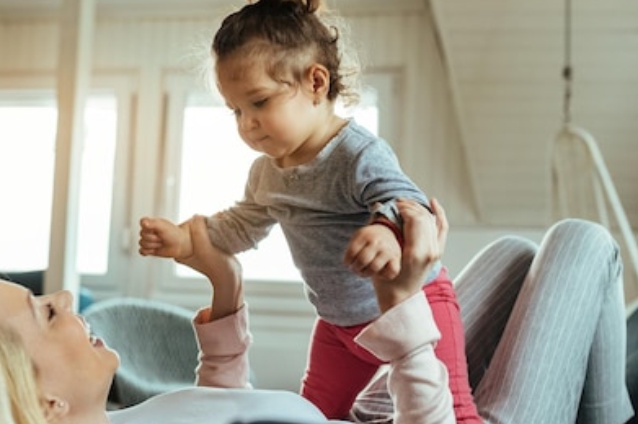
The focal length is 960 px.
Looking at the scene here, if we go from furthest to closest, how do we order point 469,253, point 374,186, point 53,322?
point 469,253 → point 374,186 → point 53,322

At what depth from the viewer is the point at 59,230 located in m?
4.31

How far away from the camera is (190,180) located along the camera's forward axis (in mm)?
5307

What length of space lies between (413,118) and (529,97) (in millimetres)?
613

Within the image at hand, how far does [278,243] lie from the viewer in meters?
5.18

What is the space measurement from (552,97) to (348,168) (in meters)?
3.39

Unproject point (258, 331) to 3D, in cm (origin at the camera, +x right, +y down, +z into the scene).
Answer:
(-32, 64, 509)

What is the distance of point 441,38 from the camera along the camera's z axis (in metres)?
4.65

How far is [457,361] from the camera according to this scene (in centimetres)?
142

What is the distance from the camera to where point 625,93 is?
458 cm

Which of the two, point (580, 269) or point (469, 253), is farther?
point (469, 253)

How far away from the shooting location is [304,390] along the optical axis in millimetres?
1671

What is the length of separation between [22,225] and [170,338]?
2.85 m

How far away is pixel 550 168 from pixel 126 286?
2357 millimetres

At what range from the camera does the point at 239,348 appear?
5.33 ft

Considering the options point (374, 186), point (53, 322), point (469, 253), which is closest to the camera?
point (53, 322)

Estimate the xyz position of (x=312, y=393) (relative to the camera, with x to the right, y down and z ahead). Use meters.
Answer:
(-0.01, 0.31, 1.65)

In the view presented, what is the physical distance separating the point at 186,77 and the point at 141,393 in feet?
9.60

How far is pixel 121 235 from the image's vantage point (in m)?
5.30

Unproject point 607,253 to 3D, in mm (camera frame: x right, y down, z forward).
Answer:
(456, 66, 1538)

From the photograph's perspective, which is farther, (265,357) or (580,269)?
(265,357)

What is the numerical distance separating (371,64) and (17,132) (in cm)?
216

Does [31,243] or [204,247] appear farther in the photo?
[31,243]
